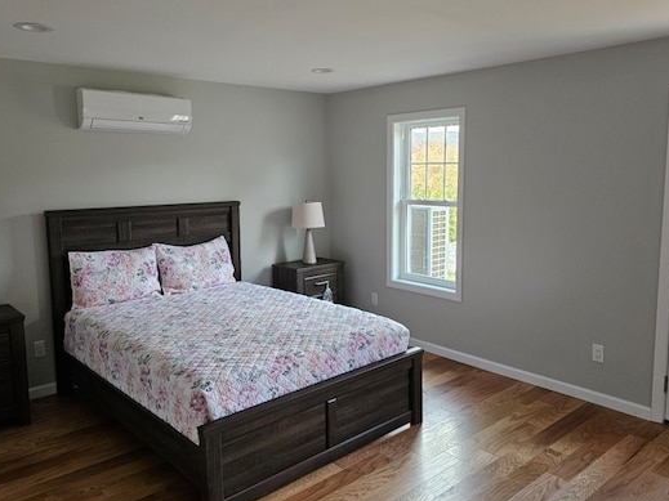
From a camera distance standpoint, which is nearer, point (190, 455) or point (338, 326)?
point (190, 455)

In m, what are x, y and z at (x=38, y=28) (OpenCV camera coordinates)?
(-1.52, -1.14, 2.83)

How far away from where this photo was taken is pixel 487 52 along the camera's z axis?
3483mm

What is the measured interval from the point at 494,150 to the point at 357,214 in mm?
1582

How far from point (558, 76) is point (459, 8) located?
141cm

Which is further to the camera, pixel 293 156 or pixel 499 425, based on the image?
pixel 293 156

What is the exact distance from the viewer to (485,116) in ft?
13.4

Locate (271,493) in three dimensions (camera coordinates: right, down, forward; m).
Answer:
(-0.31, 1.19, 2.70)

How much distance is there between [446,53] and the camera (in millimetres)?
3514

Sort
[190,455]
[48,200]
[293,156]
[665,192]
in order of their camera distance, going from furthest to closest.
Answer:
[293,156] → [48,200] → [665,192] → [190,455]

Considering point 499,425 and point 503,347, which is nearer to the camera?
point 499,425

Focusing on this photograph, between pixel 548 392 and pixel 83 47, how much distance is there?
375 cm

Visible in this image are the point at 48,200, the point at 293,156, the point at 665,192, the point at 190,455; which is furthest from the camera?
the point at 293,156

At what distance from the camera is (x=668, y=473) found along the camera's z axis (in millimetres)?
2817

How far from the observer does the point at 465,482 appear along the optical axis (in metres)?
2.78

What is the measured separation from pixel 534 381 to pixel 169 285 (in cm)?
278

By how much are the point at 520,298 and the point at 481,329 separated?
17.6 inches

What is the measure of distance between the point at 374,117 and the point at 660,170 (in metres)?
2.42

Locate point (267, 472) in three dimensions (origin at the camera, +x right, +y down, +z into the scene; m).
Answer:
(-0.33, 1.08, 2.68)

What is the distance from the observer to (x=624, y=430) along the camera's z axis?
3270mm

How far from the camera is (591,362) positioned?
365cm

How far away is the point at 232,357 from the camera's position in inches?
110

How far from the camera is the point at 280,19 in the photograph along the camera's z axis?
2.68 m
